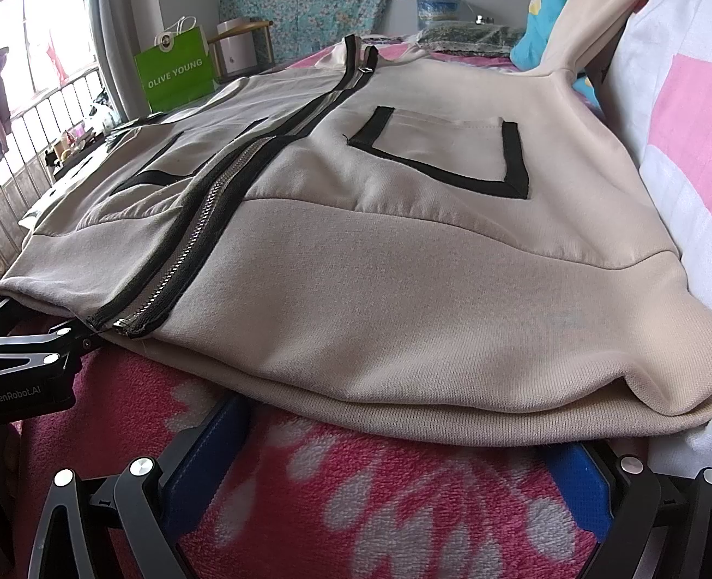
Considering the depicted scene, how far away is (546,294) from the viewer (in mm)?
96

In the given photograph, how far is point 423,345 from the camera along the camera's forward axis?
85mm

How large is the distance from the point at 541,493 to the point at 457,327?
0.054 metres

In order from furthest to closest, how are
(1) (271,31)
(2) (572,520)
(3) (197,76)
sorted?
(1) (271,31) → (3) (197,76) → (2) (572,520)

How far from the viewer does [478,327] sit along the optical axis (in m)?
0.087

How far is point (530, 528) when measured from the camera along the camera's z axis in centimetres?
6.1

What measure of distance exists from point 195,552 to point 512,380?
9.7cm

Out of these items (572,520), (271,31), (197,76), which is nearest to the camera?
(572,520)

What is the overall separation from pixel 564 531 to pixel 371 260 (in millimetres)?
98

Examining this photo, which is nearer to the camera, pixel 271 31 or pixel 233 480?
pixel 233 480

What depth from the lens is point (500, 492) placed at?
0.071 meters

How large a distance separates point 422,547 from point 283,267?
89 millimetres

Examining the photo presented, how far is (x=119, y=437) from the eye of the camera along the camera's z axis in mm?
87

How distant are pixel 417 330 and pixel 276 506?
63 millimetres

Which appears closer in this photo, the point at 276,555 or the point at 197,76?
the point at 276,555

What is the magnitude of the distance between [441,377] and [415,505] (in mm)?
35

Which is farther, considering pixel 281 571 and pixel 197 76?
pixel 197 76

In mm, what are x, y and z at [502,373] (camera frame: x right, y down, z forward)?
(36, 21, 75)

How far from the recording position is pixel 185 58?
665 millimetres

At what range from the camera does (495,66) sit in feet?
1.519

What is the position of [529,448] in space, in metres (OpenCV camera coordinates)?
(0.049, 0.046, 0.079)

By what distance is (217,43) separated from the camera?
1423 mm

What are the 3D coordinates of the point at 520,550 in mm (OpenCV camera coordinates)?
(40, 66, 57)
